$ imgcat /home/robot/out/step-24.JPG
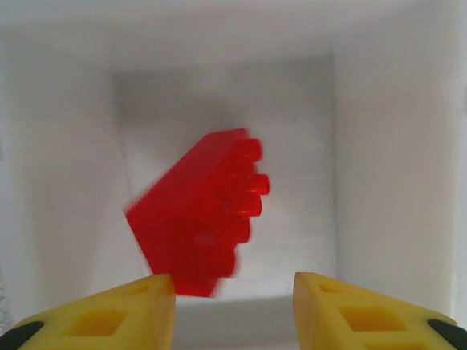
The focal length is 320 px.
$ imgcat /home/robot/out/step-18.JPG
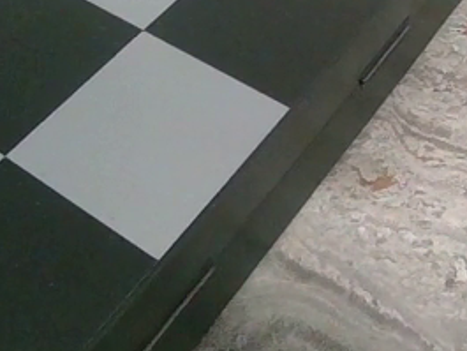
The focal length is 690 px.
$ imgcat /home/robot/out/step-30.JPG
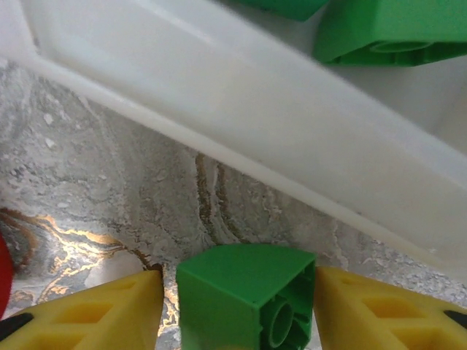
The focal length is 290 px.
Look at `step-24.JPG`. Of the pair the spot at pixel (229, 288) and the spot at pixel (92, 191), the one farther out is the spot at pixel (229, 288).
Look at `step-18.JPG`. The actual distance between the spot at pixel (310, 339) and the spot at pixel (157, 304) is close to 4.1 cm.
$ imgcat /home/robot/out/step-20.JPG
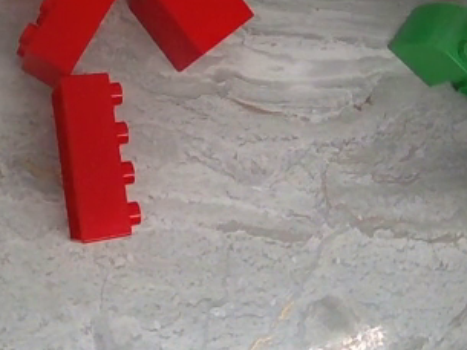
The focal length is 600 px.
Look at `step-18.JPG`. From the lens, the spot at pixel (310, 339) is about 15.5 cm away.
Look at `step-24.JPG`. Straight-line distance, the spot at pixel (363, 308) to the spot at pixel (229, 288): 9.8 cm.
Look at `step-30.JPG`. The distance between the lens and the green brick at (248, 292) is 6.8 cm.
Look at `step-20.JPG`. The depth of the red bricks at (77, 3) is 22.6 cm.
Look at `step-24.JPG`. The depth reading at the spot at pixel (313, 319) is 7.2 cm.
